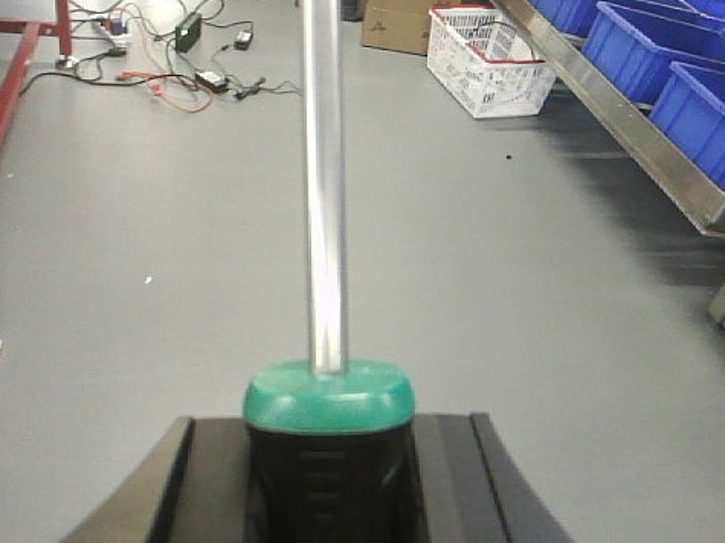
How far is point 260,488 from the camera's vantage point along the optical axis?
0.326ft

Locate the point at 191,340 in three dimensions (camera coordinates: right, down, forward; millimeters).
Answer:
(-384, 156, 1677)

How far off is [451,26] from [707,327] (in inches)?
57.96

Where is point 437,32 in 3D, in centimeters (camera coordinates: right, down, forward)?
(29.0, -93.1, 296.2)

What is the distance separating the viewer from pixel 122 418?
148.3 cm

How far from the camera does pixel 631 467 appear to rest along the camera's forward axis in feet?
5.32

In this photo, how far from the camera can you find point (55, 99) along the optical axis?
2.38 meters

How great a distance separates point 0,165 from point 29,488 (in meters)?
1.08

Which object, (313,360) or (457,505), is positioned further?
(313,360)

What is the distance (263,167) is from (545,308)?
935mm

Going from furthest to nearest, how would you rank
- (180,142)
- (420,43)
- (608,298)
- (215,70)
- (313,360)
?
(420,43) → (215,70) → (180,142) → (608,298) → (313,360)

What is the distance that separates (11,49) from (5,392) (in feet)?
5.13

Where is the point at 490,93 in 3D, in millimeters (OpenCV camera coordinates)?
(462, -644, 2757)

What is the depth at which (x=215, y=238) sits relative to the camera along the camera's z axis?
6.493 ft

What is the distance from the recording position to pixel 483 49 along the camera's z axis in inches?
115.99

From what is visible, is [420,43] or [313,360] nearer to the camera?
[313,360]

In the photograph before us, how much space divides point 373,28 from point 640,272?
61.40 inches

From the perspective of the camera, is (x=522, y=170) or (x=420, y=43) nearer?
(x=522, y=170)

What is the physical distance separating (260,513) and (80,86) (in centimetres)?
263.9

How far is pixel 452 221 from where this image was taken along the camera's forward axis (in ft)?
7.37

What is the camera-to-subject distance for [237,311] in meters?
1.78

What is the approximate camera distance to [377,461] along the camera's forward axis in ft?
0.33

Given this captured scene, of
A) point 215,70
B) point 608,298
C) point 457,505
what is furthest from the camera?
point 215,70
